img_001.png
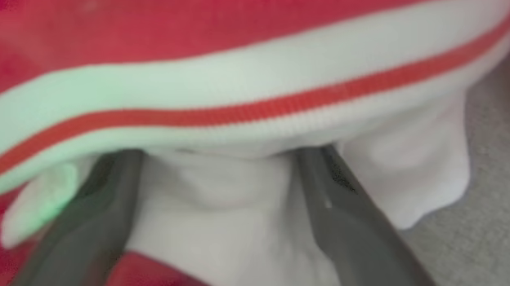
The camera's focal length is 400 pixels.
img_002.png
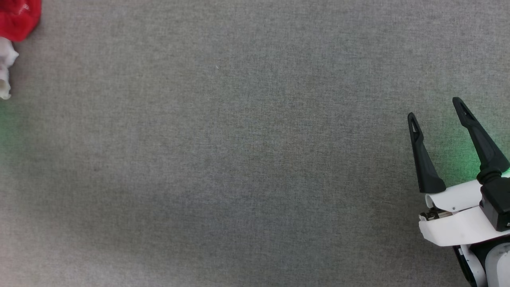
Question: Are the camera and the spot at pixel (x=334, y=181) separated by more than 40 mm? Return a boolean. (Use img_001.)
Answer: true

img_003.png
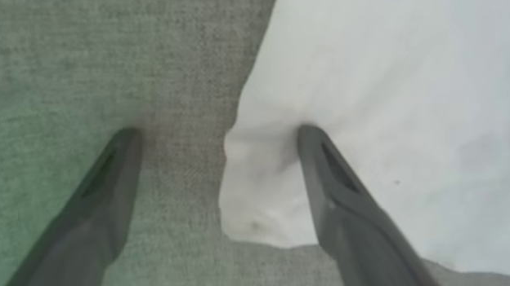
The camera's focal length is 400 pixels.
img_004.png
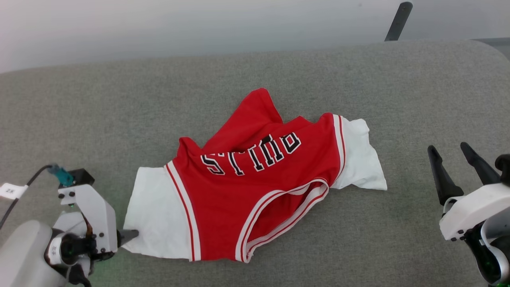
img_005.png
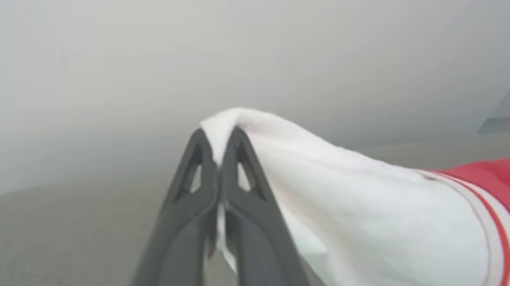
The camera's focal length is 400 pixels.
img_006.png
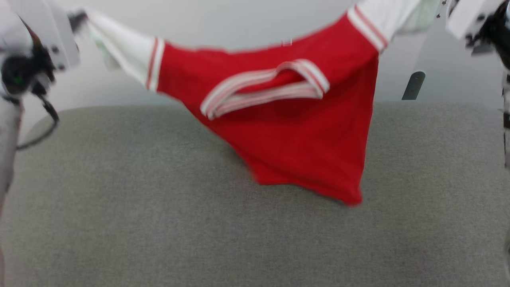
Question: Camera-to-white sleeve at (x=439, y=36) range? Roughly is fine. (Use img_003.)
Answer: about 98 mm

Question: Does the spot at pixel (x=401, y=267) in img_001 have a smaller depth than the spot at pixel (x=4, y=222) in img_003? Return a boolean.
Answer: true

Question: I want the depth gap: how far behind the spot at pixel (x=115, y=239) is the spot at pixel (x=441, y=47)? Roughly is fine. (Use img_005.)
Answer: about 207 mm

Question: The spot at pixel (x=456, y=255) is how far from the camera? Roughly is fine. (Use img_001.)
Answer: about 101 mm

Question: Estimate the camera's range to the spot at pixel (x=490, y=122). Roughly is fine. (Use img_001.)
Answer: about 101 mm

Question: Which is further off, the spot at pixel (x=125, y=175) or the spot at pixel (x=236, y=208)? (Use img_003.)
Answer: the spot at pixel (x=236, y=208)

